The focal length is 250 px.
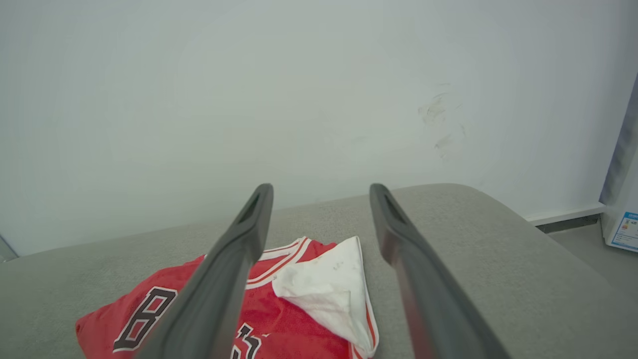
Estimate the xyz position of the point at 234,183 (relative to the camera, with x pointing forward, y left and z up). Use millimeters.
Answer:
(652, 226, -17)

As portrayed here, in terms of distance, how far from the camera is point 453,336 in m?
0.055

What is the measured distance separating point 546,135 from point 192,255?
0.883 m

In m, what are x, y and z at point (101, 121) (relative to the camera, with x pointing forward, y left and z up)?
(0.584, 0.539, 0.139)

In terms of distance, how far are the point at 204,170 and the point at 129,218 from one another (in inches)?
11.35

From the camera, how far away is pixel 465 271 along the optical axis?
280 mm

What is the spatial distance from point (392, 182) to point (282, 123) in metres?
0.330

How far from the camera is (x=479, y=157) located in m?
0.646

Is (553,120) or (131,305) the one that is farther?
(553,120)

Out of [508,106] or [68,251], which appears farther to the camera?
[508,106]

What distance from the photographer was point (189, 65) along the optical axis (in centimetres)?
54.3

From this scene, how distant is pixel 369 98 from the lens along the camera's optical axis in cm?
58.1

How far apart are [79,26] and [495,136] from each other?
40.49 inches

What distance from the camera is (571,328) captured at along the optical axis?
20.6cm

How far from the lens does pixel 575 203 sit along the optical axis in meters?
0.714

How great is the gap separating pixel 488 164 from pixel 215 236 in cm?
70.0

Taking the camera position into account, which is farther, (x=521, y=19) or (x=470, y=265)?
(x=521, y=19)

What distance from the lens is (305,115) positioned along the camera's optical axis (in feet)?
1.941

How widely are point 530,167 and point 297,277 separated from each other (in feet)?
2.426

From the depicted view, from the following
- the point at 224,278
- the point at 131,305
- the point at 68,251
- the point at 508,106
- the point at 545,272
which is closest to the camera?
the point at 224,278

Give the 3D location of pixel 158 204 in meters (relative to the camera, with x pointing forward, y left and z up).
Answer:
(0.670, 0.447, -0.077)

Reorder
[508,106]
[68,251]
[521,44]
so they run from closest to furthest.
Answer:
[68,251] → [521,44] → [508,106]

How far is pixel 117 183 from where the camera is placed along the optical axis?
64.6 cm
